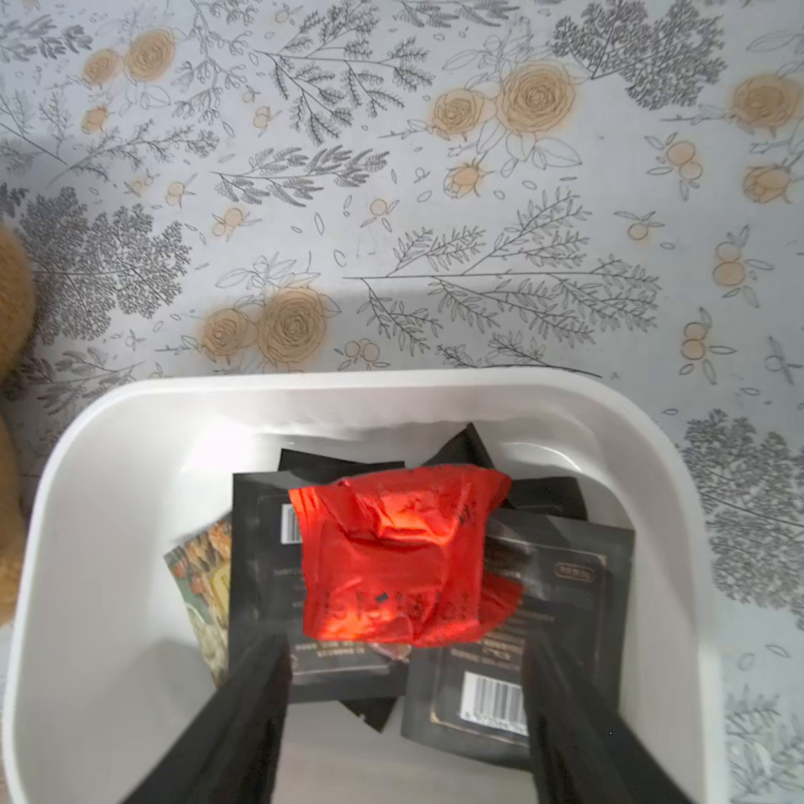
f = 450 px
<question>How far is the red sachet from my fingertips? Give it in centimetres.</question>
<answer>7.7 cm</answer>
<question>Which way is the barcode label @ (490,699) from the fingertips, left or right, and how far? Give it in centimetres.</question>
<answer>3.1 cm to the right</answer>
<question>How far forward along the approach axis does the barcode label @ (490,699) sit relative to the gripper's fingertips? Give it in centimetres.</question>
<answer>4.4 cm</answer>
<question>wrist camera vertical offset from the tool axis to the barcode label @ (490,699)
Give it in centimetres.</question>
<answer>8.3 cm down</answer>
